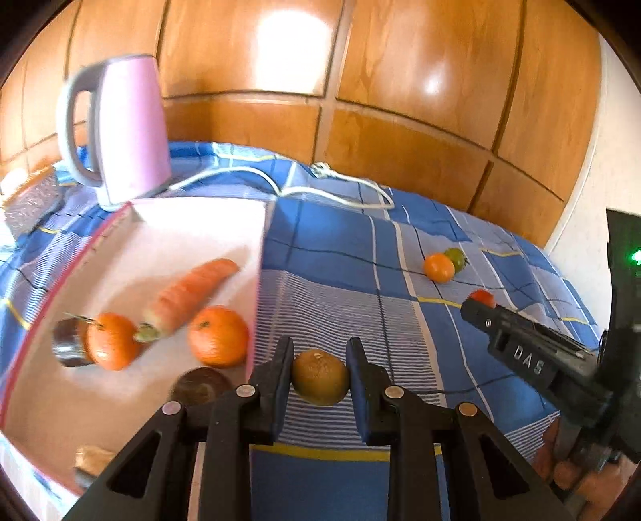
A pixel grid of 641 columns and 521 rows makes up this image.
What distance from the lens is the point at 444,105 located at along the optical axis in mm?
354

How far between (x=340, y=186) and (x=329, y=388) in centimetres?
37.5

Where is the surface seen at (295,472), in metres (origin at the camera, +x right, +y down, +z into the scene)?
(-0.013, 0.108, 0.106)

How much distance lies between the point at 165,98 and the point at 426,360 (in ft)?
2.10

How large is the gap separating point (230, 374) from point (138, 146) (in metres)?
0.34

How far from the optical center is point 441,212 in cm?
43.3

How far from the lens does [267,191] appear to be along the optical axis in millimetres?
339

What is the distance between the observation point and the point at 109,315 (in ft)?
0.38

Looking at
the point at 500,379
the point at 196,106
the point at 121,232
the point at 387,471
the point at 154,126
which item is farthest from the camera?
the point at 196,106

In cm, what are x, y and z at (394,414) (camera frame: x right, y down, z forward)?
(2.5, 4.4, 6.9)

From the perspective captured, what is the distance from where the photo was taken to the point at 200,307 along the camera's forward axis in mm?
172

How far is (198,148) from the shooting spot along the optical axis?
0.41m

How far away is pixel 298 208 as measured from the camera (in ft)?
1.00

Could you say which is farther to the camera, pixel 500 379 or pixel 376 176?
pixel 376 176

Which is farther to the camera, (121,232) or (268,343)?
(121,232)

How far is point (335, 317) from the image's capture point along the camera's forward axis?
0.20 m

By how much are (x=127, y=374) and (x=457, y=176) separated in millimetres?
631

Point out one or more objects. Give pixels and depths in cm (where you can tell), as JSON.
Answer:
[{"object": "pink kettle", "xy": [120, 128]}, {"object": "pink tray", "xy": [192, 224], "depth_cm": 25.8}, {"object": "carrot", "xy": [188, 294], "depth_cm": 15.7}, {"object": "brownish-green round fruit", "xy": [319, 377], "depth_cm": 9.9}]
